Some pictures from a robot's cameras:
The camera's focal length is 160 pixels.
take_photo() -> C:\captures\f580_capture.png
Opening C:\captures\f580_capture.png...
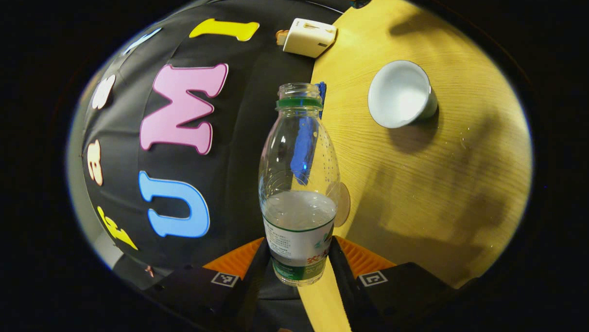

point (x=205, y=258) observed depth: 55 cm
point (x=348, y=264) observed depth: 9 cm
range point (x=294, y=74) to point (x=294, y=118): 57 cm
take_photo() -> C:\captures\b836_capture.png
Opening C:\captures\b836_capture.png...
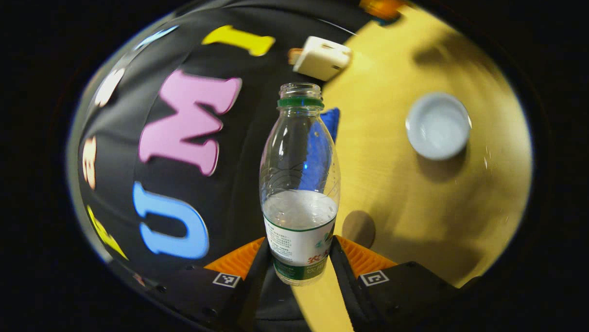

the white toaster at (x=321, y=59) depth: 42 cm
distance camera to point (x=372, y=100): 30 cm
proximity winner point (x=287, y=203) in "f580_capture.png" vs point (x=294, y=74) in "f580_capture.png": Point (x=287, y=203) in "f580_capture.png"
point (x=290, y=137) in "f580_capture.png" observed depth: 9 cm
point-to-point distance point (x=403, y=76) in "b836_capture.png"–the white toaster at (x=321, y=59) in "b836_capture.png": 33 cm
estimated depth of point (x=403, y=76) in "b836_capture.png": 20 cm
